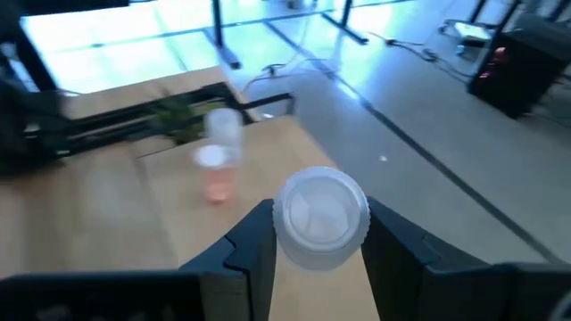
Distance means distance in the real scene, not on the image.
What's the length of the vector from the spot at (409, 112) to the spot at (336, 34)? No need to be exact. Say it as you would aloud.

One hundred thirty-one centimetres.

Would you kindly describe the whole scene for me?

The view looks down past a black gripper, which has an object with a round white top between its jaws, onto a light wooden surface. A pinkish container with a pale top, another pale item and something green sit on the surface, near some dark equipment at the left. Beyond it is a shiny grey floor with black legs of furniture, cables and a dark boxy object.

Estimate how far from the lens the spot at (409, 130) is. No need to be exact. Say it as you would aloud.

Two hundred two centimetres.

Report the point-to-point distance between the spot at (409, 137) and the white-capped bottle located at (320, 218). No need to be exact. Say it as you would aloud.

Two hundred five centimetres.

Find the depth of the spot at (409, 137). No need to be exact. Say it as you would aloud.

One hundred ninety-seven centimetres.

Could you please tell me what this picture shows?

A black gripper holds an item with a round white top above a light wooden surface, with a grey floor beyond.

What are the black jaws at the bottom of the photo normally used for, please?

Gripping and holding objects.

